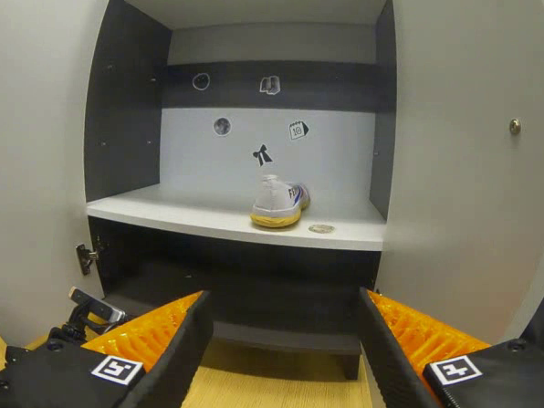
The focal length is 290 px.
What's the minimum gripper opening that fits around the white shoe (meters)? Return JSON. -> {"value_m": 0.067}
